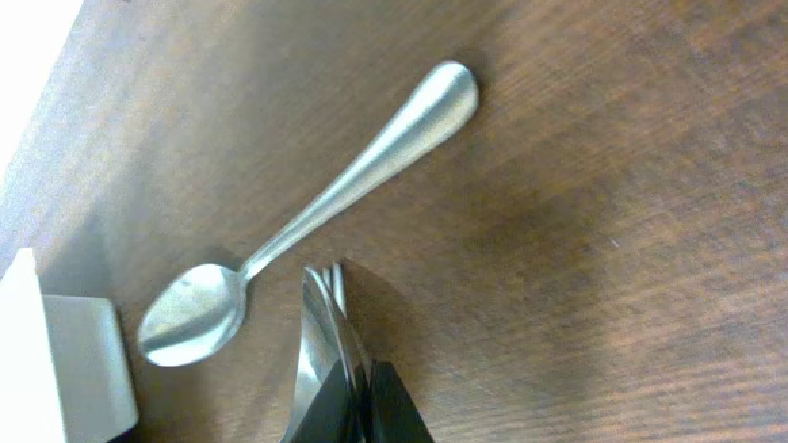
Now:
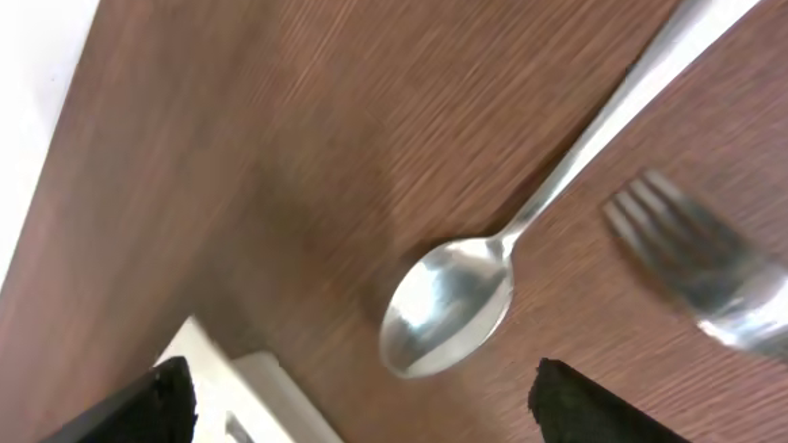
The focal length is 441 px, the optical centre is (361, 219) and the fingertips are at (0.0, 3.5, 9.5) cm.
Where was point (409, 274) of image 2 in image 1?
[180, 280]
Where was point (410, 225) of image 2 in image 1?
[205, 239]
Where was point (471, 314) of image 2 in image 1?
[201, 330]
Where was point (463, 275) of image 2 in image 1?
[206, 295]
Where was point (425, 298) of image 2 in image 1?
[179, 303]
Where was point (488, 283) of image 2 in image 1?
[220, 309]
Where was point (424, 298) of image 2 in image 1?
[178, 303]
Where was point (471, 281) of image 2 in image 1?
[210, 304]
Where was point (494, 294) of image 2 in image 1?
[219, 320]
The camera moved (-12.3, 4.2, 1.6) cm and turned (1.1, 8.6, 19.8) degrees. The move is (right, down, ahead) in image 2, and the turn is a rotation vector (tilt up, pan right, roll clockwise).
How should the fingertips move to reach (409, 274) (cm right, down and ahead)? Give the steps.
Same point in image 1: (180, 280)
Lens distortion: small
Without the rotation = (180, 280) rotated by (-1.1, -8.6, -19.8) degrees = (134, 367)
Parallax in x = 134 - 409 = -275 px
Pixels from centre = 134 - 361 = -227 px
Depth = (focal length * move right - pixels from centre * move ahead) / parallax = (441 * (-12.3) - (-227) * 1.6) / (-275) = (-5424.3 - (-363.2)) / (-275) = -5061.1 / (-275) = 18.4 cm
Right of the camera = (x - centre x) * depth / focal length = (409 - 361) * 18.4 / 441 = 2.0 cm
Down from the camera = (y - centre y) * depth / focal length = (274 - 219) * 18.4 / 441 = 2.3 cm
From the fingertips = (right, down, depth) - fingertips = (2.0, 2.3, 18.4) - (0.0, 3.5, 9.5) = (2.0, -1.2, 8.9) cm
If I closed now, would that point be between the fingertips? no
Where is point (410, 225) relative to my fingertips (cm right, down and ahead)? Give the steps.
Same point in image 1: (205, 239)
Lens distortion: small
Without the rotation = (205, 239) rotated by (-1.1, -8.6, -19.8) degrees = (146, 316)
Parallax in x = 146 - 410 = -264 px
Pixels from centre = 146 - 361 = -215 px
Depth = (focal length * move right - pixels from centre * move ahead) / parallax = (441 * (-12.3) - (-215) * 1.6) / (-264) = (-5424.3 - (-344)) / (-264) = -5080.3 / (-264) = 19.2 cm
Right of the camera = (x - centre x) * depth / focal length = (410 - 361) * 19.2 / 441 = 2.1 cm
Down from the camera = (y - centre y) * depth / focal length = (225 - 219) * 19.2 / 441 = 0.3 cm
From the fingertips = (right, down, depth) - fingertips = (2.1, 0.3, 19.2) - (0.0, 3.5, 9.5) = (2.1, -3.2, 9.7) cm
If I closed now, would that point be between the fingertips? no
